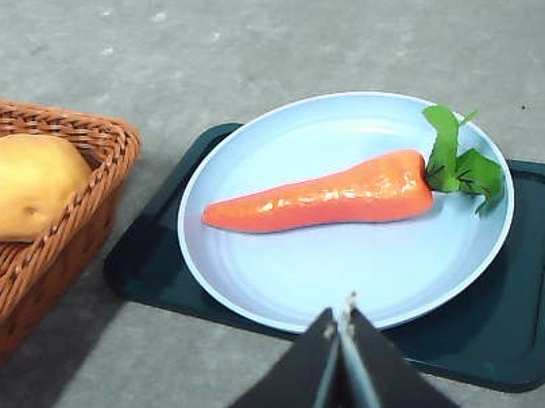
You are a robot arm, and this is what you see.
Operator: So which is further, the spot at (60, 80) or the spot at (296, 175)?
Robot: The spot at (60, 80).
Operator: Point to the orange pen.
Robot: Orange pen not visible.
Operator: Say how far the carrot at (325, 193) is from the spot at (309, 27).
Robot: Around 279 millimeters.
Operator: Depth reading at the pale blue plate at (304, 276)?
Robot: Around 354 millimeters.
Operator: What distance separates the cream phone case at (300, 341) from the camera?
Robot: Cream phone case not found.
